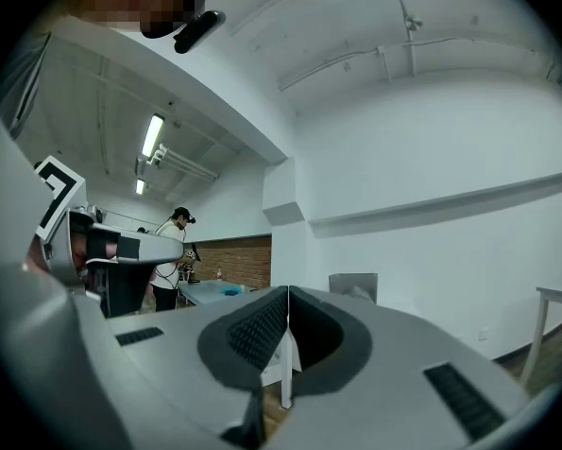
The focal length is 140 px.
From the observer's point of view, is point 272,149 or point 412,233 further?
point 272,149

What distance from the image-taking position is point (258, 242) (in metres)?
1.782

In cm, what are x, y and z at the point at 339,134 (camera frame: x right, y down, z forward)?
(58.9, -91.8, 122.5)

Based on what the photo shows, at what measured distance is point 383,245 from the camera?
95.7 cm

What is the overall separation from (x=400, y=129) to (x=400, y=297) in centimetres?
139.2

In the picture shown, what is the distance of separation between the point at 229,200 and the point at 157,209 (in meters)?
3.567

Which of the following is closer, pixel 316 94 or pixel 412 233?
pixel 412 233

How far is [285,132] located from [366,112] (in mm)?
886

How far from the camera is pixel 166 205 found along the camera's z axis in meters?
4.086

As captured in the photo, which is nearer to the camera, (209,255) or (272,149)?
(272,149)

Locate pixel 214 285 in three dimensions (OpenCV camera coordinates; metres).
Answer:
(-0.821, 0.756, 1.626)

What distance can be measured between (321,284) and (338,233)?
482 mm

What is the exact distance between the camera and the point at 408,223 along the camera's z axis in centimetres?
86.2

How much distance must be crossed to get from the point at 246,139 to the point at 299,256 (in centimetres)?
110.3

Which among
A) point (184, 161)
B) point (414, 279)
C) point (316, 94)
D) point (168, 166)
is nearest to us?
point (414, 279)

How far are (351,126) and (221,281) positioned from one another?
259.2 cm

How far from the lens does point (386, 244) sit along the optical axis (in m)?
0.942

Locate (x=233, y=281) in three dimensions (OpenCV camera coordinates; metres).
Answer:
(-0.667, 0.791, 1.904)

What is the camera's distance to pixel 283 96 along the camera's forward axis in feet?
4.670

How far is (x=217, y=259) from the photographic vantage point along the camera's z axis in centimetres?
226.6

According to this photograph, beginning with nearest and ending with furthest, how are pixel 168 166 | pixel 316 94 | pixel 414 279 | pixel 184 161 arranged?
pixel 414 279 → pixel 316 94 → pixel 184 161 → pixel 168 166

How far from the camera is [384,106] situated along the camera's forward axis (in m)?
0.954

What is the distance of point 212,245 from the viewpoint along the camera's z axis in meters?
2.469
